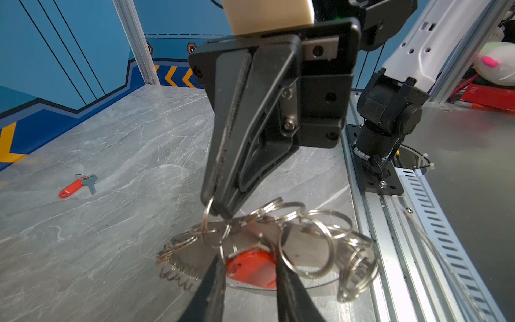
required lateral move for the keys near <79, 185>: left
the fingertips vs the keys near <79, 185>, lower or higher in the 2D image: lower
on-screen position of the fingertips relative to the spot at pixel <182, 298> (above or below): above
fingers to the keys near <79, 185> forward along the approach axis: 22.7 cm
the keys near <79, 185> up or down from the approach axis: down
